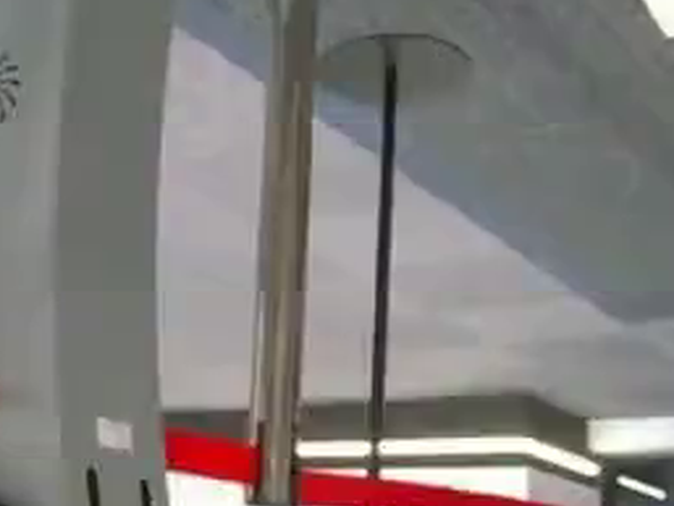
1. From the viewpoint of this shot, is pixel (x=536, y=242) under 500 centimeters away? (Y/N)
Y
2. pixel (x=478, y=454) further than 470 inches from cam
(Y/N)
N
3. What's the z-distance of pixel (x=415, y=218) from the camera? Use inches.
I'd say 122.9 inches.
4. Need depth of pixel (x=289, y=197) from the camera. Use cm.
It's roughly 148.7 centimeters from the lens.
